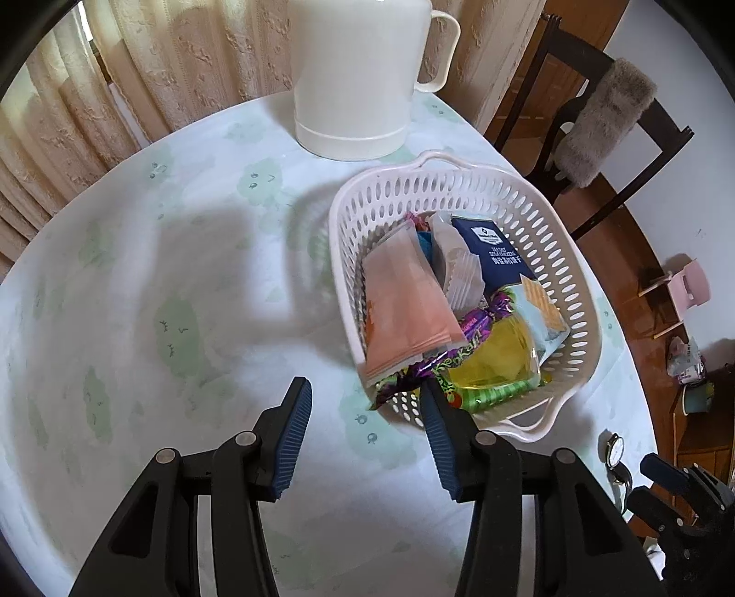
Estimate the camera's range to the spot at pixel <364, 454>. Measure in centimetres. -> around 17.4cm
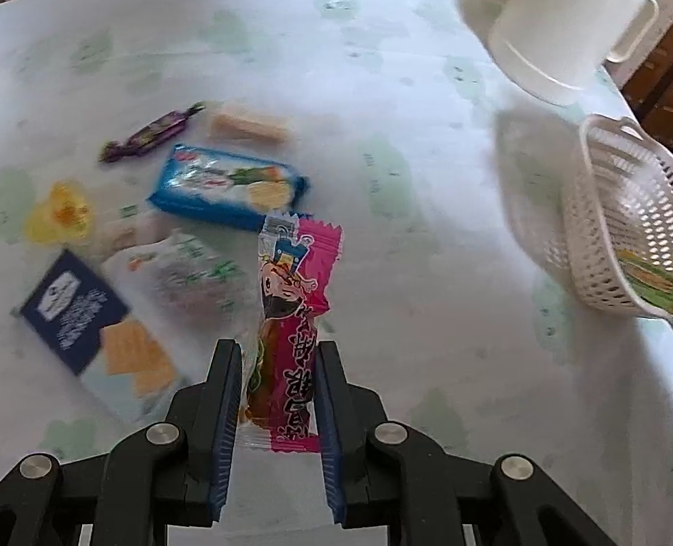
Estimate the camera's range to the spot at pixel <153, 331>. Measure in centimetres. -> around 20.3cm
